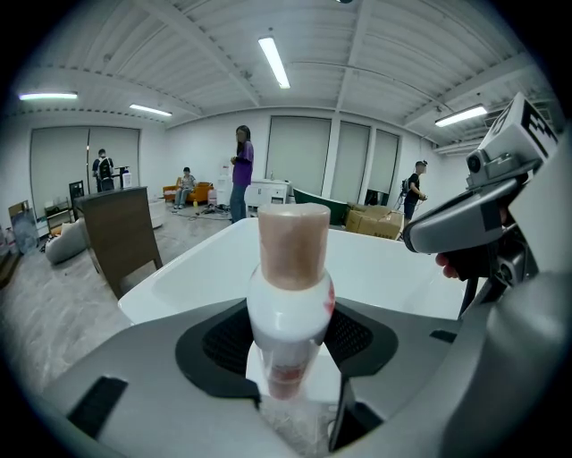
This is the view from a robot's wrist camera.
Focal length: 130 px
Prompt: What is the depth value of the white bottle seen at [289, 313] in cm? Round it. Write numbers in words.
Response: six centimetres

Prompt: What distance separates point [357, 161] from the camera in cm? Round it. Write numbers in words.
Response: two hundred ninety-four centimetres

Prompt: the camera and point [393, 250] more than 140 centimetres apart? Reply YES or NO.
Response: NO

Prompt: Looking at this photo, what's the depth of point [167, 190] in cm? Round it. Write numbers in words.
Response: three hundred thirty-one centimetres

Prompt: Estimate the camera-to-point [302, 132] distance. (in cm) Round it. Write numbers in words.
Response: two hundred ninety-one centimetres

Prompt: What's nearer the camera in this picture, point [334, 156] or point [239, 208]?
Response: point [239, 208]

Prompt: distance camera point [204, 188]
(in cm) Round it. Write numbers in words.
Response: three hundred thirty-four centimetres

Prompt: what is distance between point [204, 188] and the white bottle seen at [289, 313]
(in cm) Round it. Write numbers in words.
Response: four hundred eighteen centimetres

